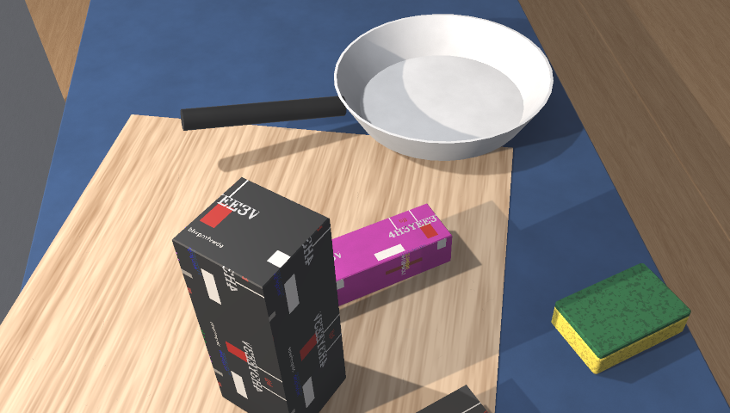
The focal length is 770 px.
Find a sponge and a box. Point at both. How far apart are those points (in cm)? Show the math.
Sponge: at (620, 317), depth ≈ 62.8 cm
Box: at (265, 299), depth ≈ 46.4 cm
Gap across the image ≈ 27.1 cm
Depth gap = 62.8 − 46.4 = 16.4 cm
Distance = √(gap across the image² + depth gap²) = √(27.1² + 16.4²) = 31.7 cm
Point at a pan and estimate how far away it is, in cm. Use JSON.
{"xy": [420, 88], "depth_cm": 89.6}
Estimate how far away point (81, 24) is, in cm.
256.2
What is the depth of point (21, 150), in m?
1.455
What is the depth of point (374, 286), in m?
0.686
